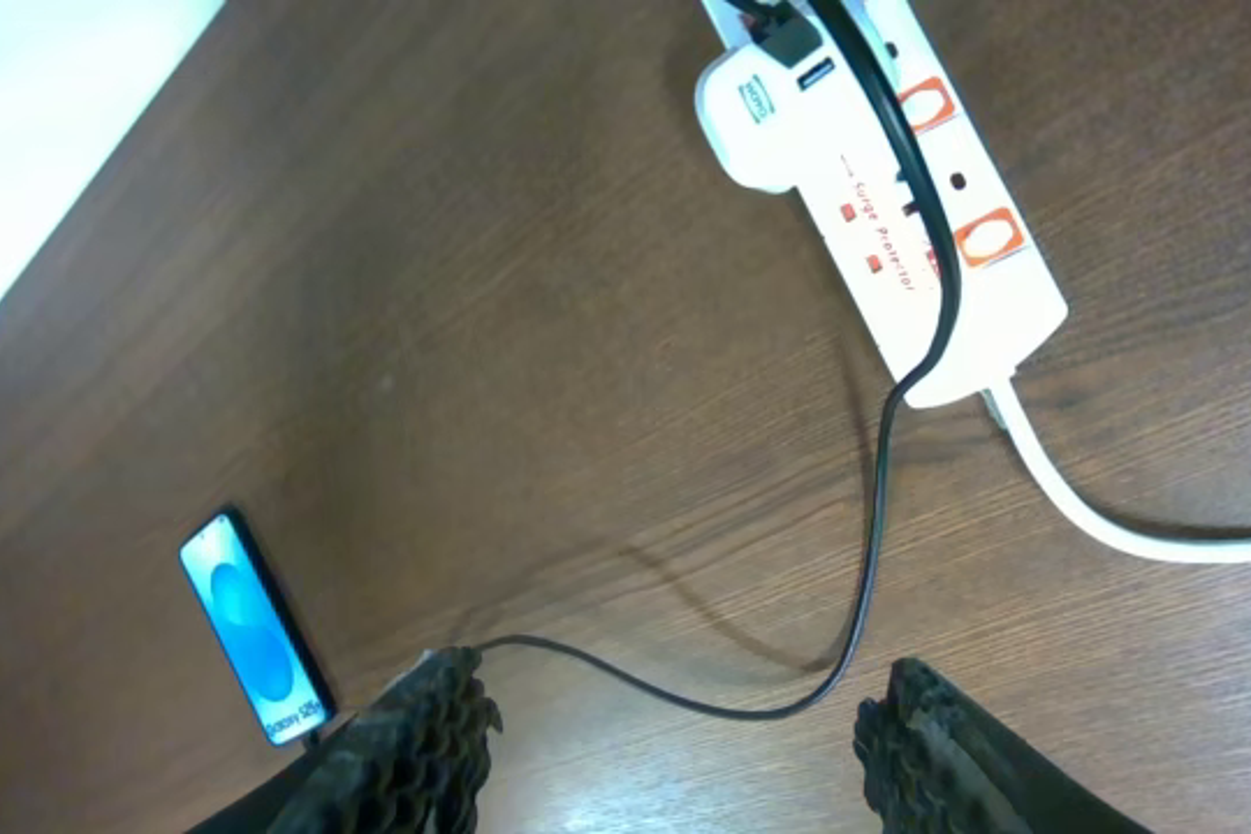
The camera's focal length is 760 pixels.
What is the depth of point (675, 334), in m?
0.36
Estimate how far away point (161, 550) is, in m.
0.56
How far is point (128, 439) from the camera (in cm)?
55.5
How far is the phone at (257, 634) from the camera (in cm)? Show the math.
Physical span ≈ 15.5 cm
Edges: (204, 527), (305, 730)
Span in the image = sqrt((305 - 204)^2 + (730 - 527)^2) = 227 px
Distance = focal length * physical span / span in the image = 760 * 15.5 / 227 = 51.9 cm
